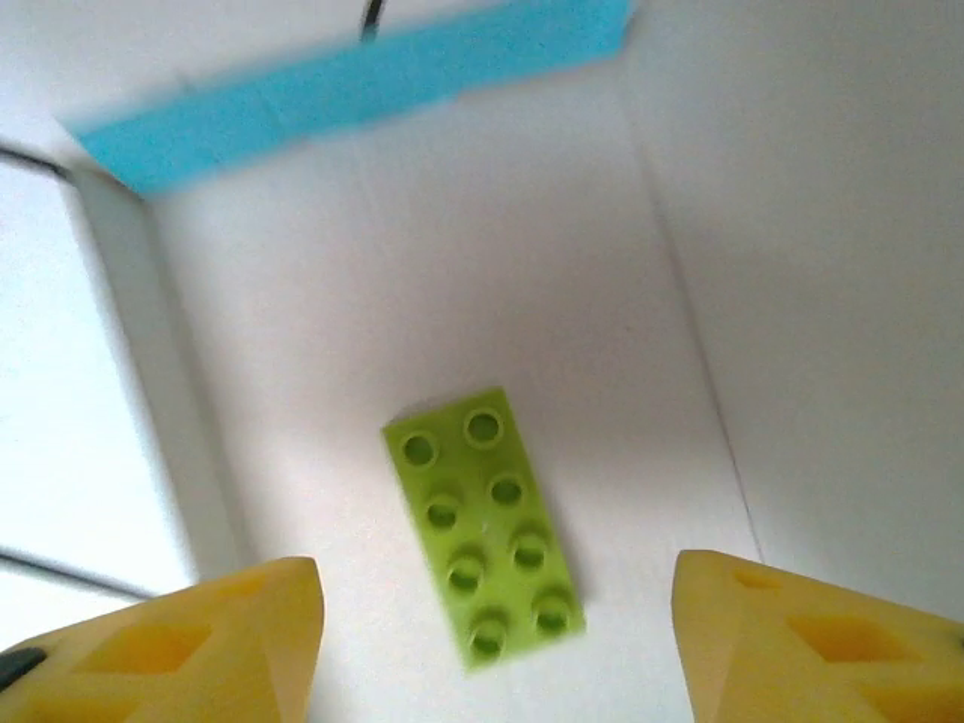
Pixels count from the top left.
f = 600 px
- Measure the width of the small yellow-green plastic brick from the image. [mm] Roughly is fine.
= 30
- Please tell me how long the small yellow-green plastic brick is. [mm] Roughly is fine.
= 63
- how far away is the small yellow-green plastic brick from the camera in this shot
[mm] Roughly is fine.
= 143
